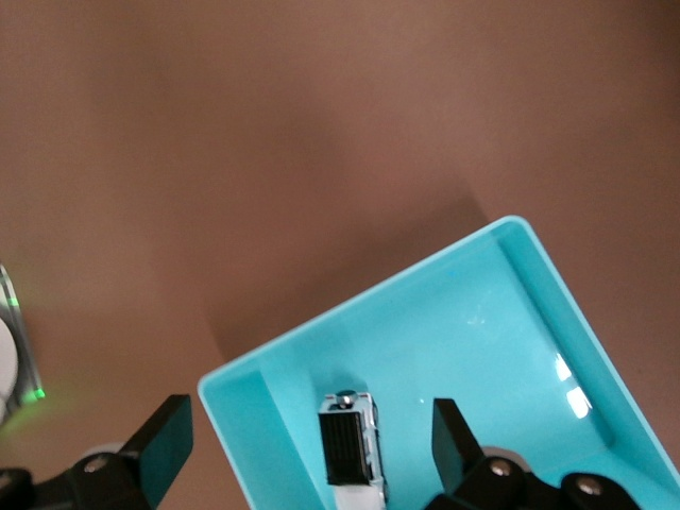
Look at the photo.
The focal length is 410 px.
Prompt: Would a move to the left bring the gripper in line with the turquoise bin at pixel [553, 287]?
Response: no

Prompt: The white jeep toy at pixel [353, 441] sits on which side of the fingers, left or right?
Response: Right, as far as I can tell.

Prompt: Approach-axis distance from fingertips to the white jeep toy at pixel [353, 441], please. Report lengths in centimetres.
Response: Around 20.4 centimetres forward.

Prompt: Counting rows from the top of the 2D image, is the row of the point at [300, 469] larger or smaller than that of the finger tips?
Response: The row number is larger for the point at [300, 469].

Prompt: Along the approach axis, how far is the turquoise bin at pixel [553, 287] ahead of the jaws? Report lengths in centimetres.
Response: Around 14.8 centimetres forward.

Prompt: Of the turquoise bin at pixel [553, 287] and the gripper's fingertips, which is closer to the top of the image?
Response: The turquoise bin at pixel [553, 287] is nearer the top of the image than the gripper's fingertips.

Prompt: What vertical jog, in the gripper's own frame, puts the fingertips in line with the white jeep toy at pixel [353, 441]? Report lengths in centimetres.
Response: It's 13.7 centimetres down in the gripper's frame.

